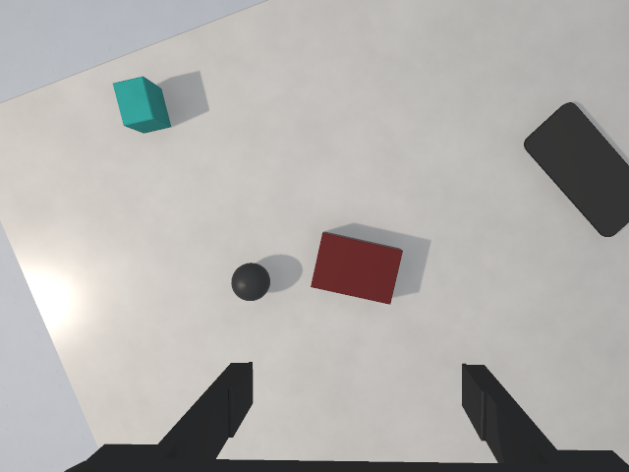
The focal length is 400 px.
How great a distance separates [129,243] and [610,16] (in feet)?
2.012

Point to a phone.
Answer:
[588,170]

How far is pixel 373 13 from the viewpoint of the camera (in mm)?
452

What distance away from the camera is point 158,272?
1.610ft

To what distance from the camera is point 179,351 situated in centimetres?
49.5

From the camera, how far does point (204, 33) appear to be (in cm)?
46.9

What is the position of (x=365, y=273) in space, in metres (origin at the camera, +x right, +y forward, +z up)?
(0.057, 0.440, -0.042)

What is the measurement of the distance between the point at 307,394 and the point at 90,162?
37.1 cm

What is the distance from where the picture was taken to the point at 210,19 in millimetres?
1287

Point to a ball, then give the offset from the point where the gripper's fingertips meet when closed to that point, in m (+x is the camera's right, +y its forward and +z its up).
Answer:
(251,281), offset (-0.083, 0.292, 0.005)

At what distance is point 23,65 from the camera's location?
1.343 meters

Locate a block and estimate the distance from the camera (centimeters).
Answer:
(357, 267), 44.0 centimeters

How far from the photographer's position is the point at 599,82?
43.6cm

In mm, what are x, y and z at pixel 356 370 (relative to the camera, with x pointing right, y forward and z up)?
(51, 479, -161)

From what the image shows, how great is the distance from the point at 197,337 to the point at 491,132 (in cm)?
42.2

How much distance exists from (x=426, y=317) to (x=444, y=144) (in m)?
0.204

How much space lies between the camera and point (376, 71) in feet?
1.496
